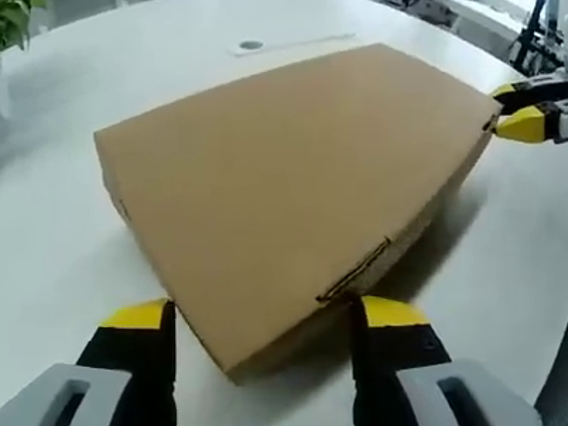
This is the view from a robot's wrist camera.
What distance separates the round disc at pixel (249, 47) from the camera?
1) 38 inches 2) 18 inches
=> 2
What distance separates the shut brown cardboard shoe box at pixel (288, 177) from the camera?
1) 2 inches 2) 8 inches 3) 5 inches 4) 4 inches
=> 3
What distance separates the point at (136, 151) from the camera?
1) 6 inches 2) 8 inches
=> 1
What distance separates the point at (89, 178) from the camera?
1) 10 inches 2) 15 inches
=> 1
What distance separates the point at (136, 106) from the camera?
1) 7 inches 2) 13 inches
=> 2
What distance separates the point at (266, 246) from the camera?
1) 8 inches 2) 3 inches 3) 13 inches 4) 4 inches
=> 4
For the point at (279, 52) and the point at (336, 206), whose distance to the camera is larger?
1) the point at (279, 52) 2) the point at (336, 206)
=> 1
